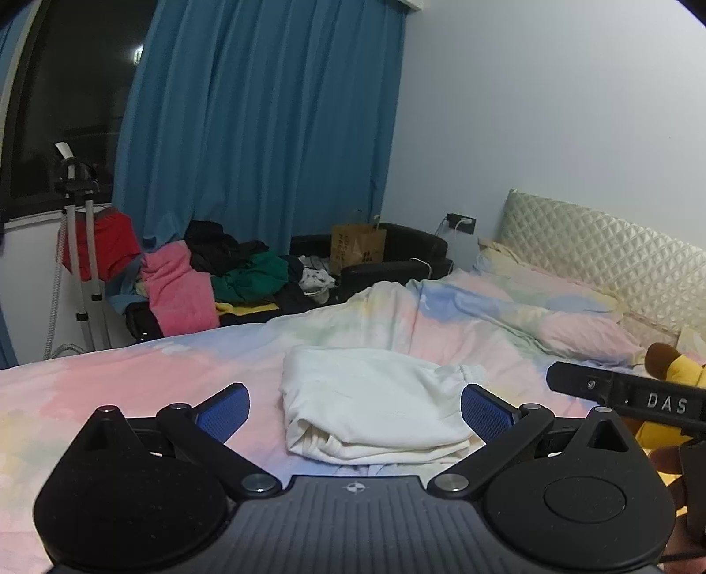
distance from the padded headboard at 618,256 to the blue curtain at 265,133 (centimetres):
178.9
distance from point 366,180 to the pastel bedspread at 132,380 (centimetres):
174.4
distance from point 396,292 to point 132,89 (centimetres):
163.3
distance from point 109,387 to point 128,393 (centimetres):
4.8
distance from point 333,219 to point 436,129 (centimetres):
81.9
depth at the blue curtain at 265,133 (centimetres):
152.7
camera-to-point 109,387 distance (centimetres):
49.8
